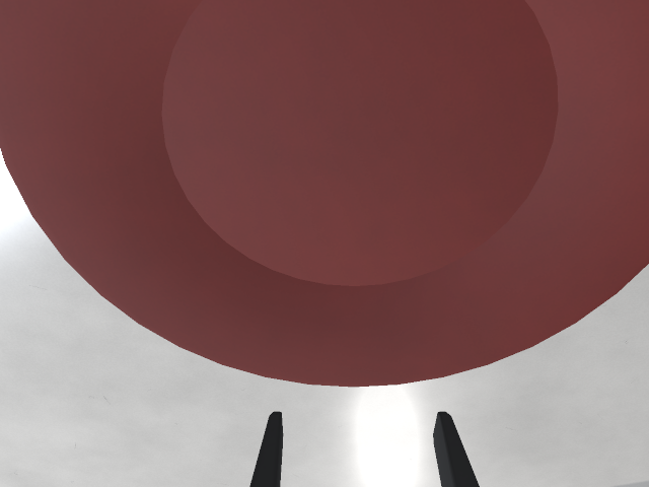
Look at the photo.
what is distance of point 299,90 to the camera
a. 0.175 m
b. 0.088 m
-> a. 0.175 m
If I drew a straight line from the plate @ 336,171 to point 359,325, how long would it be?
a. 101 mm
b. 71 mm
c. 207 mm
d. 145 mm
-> b. 71 mm
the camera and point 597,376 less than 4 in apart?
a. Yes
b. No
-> b. No
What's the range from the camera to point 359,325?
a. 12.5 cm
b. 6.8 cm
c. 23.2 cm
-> c. 23.2 cm
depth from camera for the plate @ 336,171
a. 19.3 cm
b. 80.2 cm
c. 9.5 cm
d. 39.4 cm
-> a. 19.3 cm
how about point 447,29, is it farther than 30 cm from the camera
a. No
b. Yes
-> a. No
